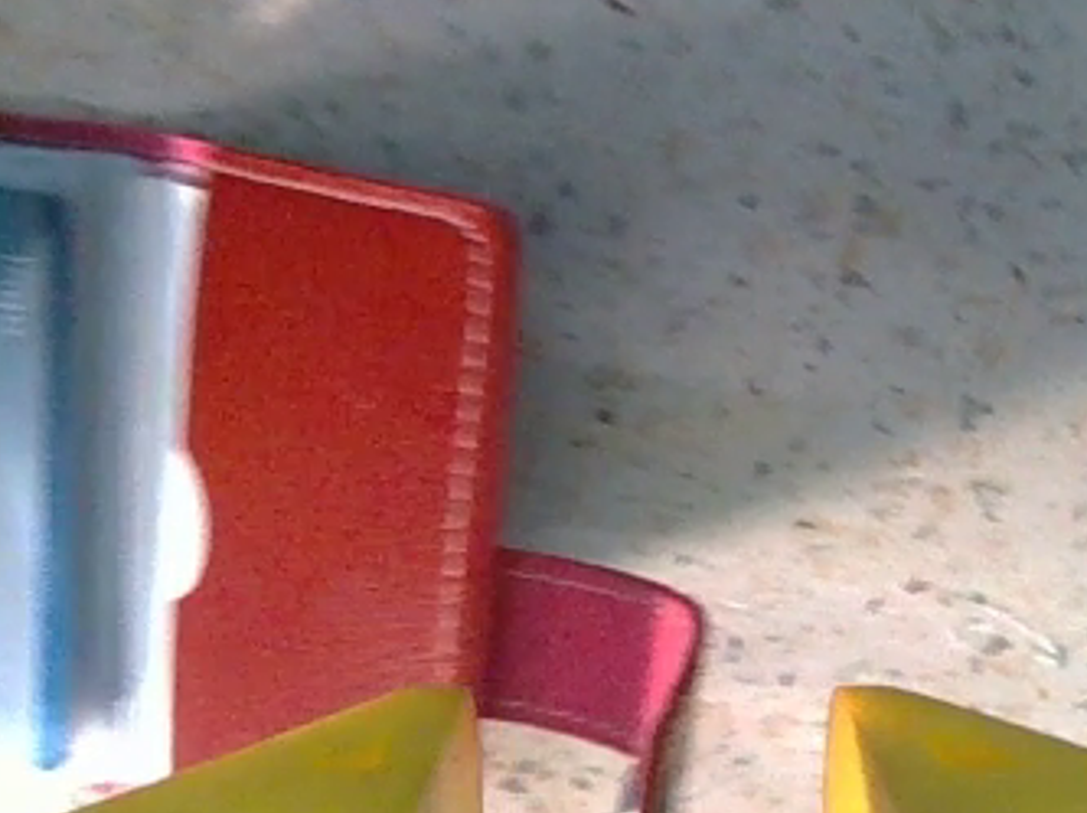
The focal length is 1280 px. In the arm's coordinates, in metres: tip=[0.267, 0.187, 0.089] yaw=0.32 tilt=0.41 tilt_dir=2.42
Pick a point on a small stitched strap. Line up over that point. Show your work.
Small stitched strap: at (595, 648)
Where the gripper would land: (774, 475)
Offset right in the picture ≈ -0.022 m
Offset up in the picture ≈ -0.021 m
Picture right, in the arm's axes = (cos(yaw), sin(yaw)) = (cos(0.32), sin(0.32)) = (0.949, 0.315)
Picture up, in the arm's axes = (-sin(yaw), cos(yaw)) = (-0.315, 0.949)
Move = offset right × picture right + offset up × picture up = -0.022 × (0.949, 0.315) + (-0.021) × (-0.315, 0.949) = (-0.014, -0.027) m
Goal = tip + move = (0.267, 0.187) + (-0.014, -0.027) = (0.253, 0.160) m
Length of the move = √((-0.014)² + (-0.027)²) = 0.030 m
Lined up before moving (within 0.02 m)? 0.030 ≥ 0.02, so no
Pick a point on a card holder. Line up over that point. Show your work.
Card holder: at (305, 566)
Where the gripper would land: (774, 475)
Offset right in the picture ≈ -0.061 m
Offset up in the picture ≈ -0.012 m
Picture right, in the arm's axes = (cos(yaw), sin(yaw)) = (cos(0.32), sin(0.32)) = (0.949, 0.315)
Picture up, in the arm's axes = (-sin(yaw), cos(yaw)) = (-0.315, 0.949)
Move = offset right × picture right + offset up × picture up = -0.061 × (0.949, 0.315) + (-0.012) × (-0.315, 0.949) = (-0.054, -0.031) m
Goal = tip + move = (0.267, 0.187) + (-0.054, -0.031) = (0.213, 0.156) m
Length of the move = √((-0.054)² + (-0.031)²) = 0.062 m
Lined up before moving (within 0.02 m)? 0.062 ≥ 0.02, so no
